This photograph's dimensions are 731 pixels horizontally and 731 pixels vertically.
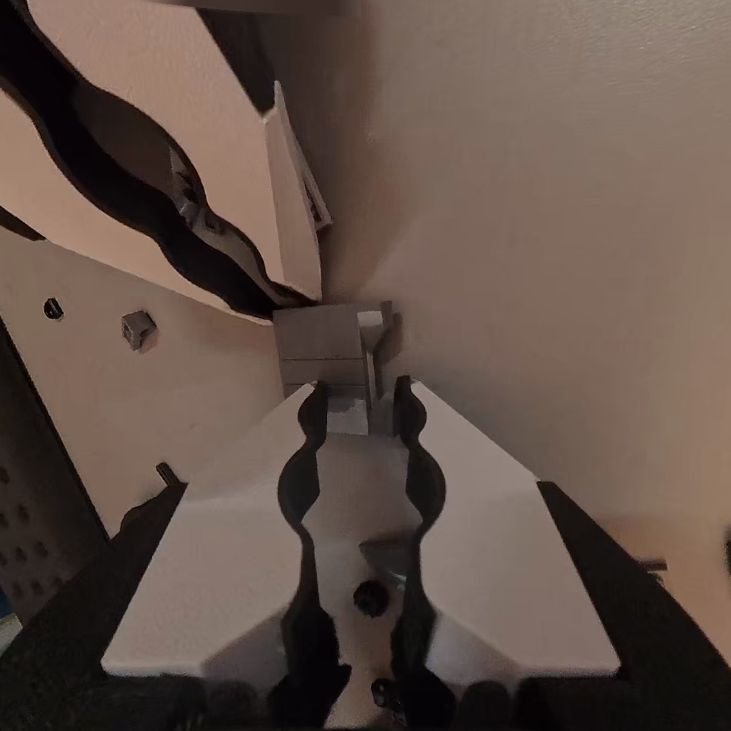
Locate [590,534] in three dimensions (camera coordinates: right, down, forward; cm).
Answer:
(3.8, 2.9, 8.0)

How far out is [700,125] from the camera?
11.3 cm

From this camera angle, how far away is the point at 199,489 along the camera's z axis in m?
0.089

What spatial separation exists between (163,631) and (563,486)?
0.376 ft

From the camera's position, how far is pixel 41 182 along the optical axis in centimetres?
11.1

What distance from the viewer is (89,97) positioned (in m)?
0.128

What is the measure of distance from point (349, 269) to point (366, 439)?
0.182 feet

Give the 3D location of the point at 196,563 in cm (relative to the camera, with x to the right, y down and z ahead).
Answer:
(-2.6, 3.1, 7.3)

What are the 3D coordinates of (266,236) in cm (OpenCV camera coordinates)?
(-2.4, -3.0, 12.6)

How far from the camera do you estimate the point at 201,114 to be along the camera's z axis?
0.102 meters

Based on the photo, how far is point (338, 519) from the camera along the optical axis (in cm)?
17.9

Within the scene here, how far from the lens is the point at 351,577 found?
181 mm

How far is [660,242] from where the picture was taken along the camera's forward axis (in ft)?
0.393

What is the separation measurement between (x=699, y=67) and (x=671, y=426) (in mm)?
79

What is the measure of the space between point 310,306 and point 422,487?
7.9cm

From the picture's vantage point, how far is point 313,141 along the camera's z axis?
0.511 ft
